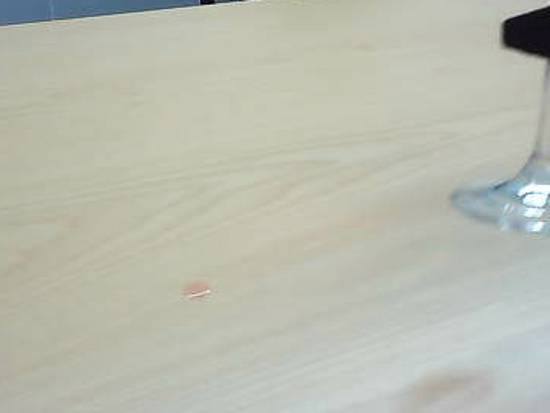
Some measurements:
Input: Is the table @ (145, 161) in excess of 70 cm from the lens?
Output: Nope
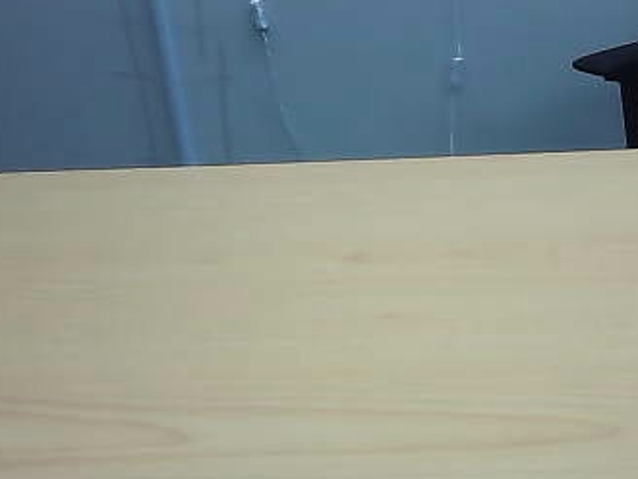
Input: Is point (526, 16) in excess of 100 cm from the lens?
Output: Yep
